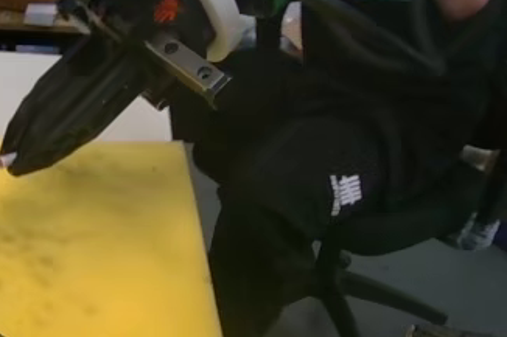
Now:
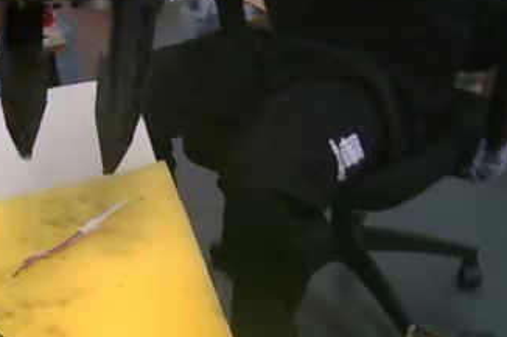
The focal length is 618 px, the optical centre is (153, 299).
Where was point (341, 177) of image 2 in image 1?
[334, 213]
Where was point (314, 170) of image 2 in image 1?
[312, 199]
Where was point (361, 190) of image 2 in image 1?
[352, 229]
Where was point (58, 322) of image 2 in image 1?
[55, 256]
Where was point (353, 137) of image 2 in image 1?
[355, 178]
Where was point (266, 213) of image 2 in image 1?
[258, 232]
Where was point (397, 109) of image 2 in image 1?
[402, 163]
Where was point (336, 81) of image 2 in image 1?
[351, 123]
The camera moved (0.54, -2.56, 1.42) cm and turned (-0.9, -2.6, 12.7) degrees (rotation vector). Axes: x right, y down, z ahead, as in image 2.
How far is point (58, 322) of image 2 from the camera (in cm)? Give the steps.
Match in image 1: (55, 256)
Lens distortion: small
Corrected for the turn = (55, 256) rotated by (0.9, 2.6, -12.7) degrees = (75, 266)
Parallax in y = 266 − 322 = -56 px
Pixels from centre = 266 − 299 = -33 px
Depth = (focal length × move down − pixels from centre × move ahead) / parallax = (618 × (-2.56) − (-33) × 1.42) / (-56) = (-1582.08 − (-46.86)) / (-56) = -1535.22 / (-56) = 27.4 cm
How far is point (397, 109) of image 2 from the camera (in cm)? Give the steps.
Match in image 1: (402, 163)
Lens distortion: small
Corrected for the turn = (402, 163) rotated by (0.9, 2.6, -12.7) degrees = (398, 94)
Parallax in y = 94 − 109 = -15 px
Pixels from centre = 94 − 299 = -205 px
Depth = (focal length × move down − pixels from centre × move ahead) / parallax = (618 × (-2.56) − (-205) × 1.42) / (-15) = (-1582.08 − (-291.1)) / (-15) = -1290.98 / (-15) = 86.1 cm
